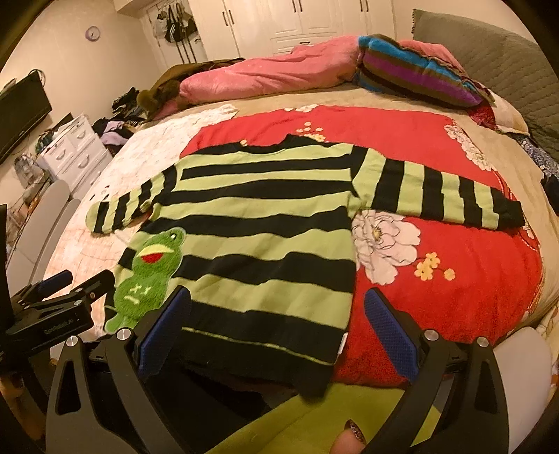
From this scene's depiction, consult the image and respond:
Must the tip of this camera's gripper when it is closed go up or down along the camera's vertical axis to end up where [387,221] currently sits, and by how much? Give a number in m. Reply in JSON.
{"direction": "up", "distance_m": 0.048}

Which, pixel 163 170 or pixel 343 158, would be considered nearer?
pixel 343 158

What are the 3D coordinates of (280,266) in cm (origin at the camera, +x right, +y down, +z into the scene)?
(0.3, 4.8, 27.6)

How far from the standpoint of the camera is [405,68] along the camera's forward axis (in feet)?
1.647

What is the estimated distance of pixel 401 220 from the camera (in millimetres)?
296

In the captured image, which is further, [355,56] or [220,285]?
[355,56]

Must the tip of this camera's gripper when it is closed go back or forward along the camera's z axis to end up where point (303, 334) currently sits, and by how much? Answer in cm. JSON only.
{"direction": "forward", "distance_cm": 8.9}

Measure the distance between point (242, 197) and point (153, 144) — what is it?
0.639 metres

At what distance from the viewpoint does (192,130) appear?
0.701m

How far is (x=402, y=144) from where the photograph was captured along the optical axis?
0.418 meters

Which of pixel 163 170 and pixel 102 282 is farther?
pixel 163 170

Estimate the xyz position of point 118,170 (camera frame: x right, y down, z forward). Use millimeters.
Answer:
(-645, -241, 668)

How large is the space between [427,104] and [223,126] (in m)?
0.771

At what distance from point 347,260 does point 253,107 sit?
73.0cm

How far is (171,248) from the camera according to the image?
33.0 cm

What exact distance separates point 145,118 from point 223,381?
2443 millimetres

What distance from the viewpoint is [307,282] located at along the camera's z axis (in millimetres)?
252

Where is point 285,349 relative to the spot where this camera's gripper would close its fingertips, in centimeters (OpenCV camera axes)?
(0.8, 10.0, 8.7)

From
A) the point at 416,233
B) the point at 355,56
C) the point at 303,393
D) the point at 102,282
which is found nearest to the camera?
the point at 102,282

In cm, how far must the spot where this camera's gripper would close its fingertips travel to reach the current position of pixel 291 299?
12.7

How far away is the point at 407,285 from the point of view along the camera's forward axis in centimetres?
23.0

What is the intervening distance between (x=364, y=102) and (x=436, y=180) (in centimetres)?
47.3

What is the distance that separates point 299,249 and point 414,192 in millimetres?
229

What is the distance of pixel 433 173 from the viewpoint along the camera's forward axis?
0.333 m

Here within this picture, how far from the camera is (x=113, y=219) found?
451 millimetres

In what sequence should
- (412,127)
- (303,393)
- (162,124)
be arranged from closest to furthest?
(303,393)
(412,127)
(162,124)

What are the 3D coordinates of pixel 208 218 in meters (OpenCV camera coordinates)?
(-0.123, -0.021, 0.368)
